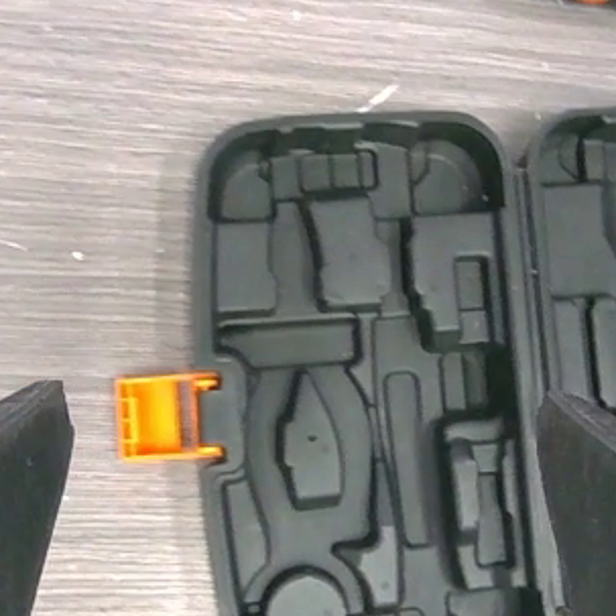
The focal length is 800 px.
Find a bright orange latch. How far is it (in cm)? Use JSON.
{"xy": [157, 405], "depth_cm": 34.9}
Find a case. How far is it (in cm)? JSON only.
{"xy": [401, 287], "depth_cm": 36.6}
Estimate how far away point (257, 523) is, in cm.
33.5
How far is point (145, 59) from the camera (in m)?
0.371
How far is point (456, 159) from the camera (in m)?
0.380
